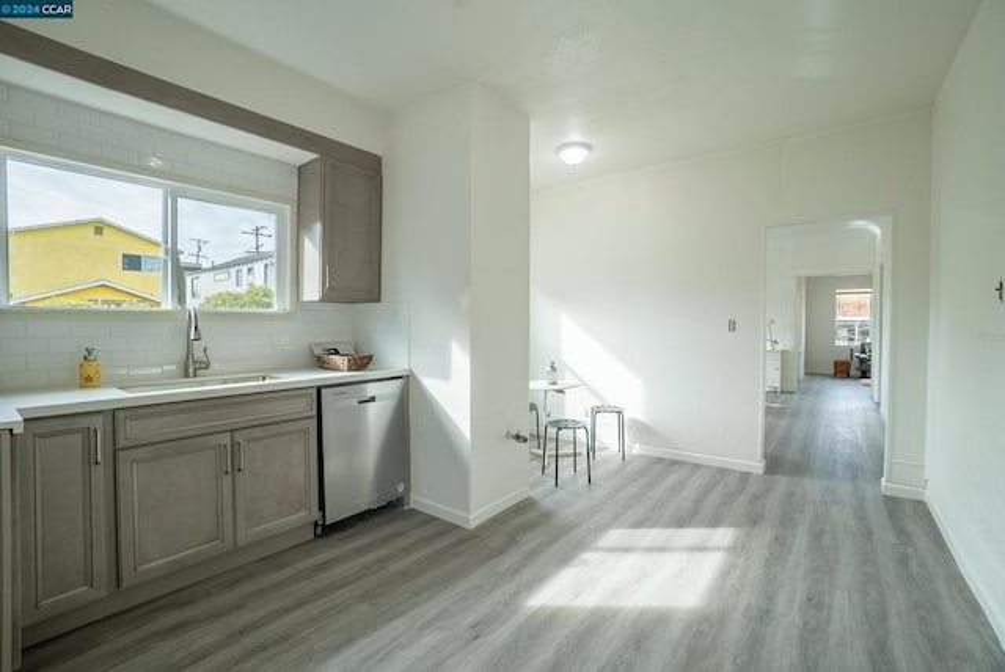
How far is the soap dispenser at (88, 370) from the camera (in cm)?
236.7
